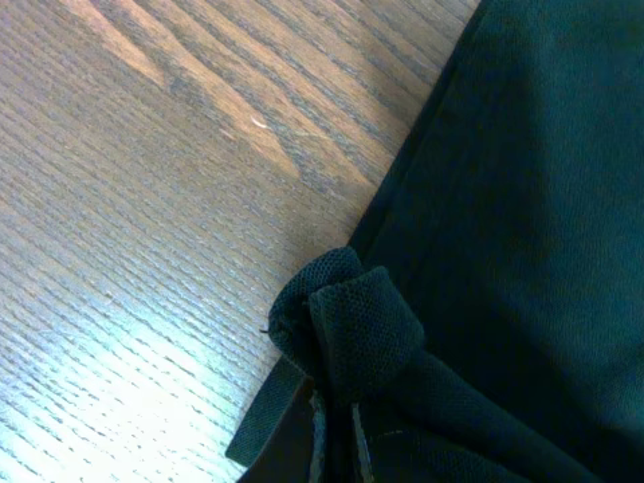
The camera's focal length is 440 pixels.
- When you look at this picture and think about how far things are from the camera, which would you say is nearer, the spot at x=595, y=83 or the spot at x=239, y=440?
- the spot at x=239, y=440
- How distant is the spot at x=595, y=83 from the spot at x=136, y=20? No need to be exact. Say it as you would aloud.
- one hundred eighty-seven millimetres
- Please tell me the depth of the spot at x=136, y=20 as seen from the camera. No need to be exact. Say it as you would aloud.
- one hundred sixty-four millimetres
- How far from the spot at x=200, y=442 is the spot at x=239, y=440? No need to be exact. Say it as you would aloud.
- thirteen millimetres
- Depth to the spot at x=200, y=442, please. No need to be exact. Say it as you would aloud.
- one hundred fifty-three millimetres
